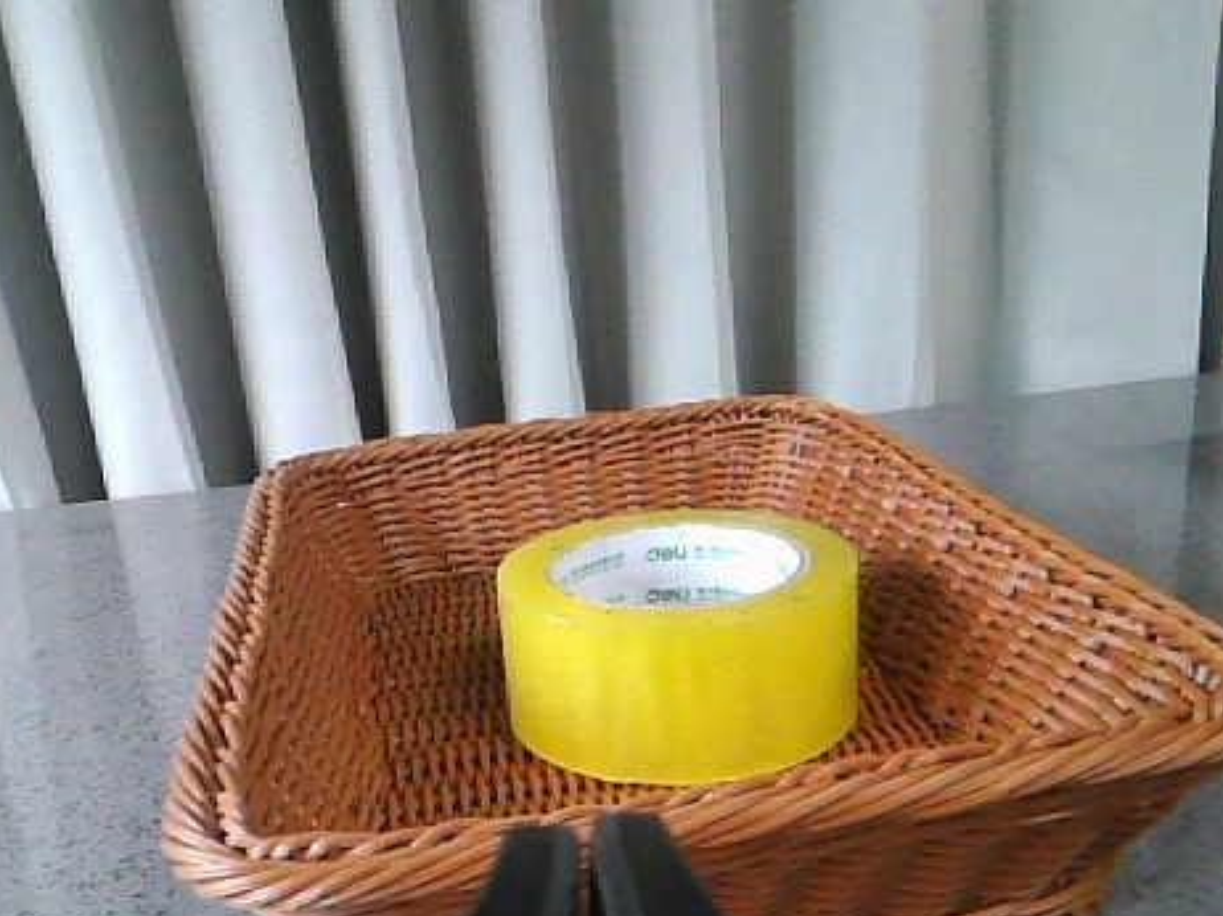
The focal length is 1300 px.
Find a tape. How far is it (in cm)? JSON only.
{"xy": [679, 647], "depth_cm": 34.8}
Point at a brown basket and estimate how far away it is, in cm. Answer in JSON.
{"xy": [1044, 700], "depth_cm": 34.9}
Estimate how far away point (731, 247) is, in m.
0.745
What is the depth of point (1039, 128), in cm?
75.1
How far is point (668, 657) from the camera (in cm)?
35.0
